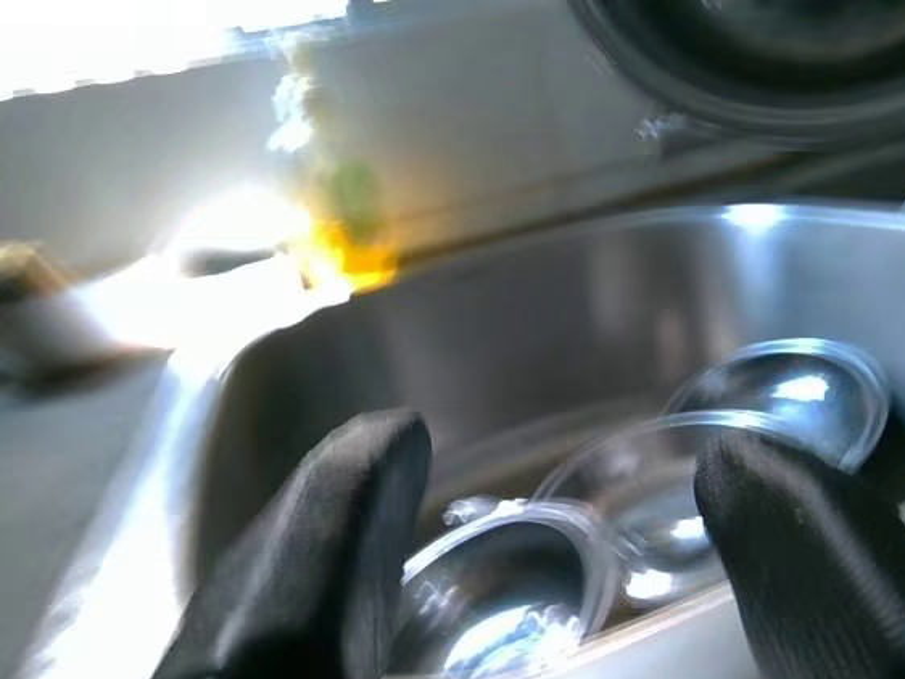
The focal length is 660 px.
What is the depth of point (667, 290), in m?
0.58
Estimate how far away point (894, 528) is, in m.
0.07
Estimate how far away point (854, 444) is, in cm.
45.6
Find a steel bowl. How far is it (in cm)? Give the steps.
Position in the image: (825, 386)
Edge pixels: (715, 366), (887, 420)
Span in the image = √((887 - 715)² + (420 - 366)²) = 180 px
Real span ≈ 13.3 cm
Distance from the camera = focal length · real span / span in the image = 660 · 13.3 / 180 = 48.8 cm
